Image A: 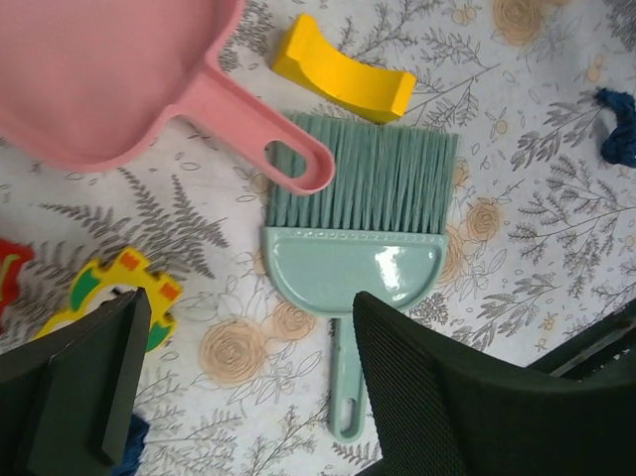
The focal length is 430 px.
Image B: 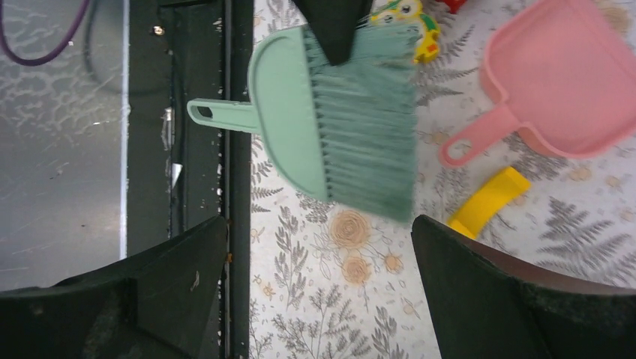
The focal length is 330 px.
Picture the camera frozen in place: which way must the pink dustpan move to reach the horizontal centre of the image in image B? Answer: left
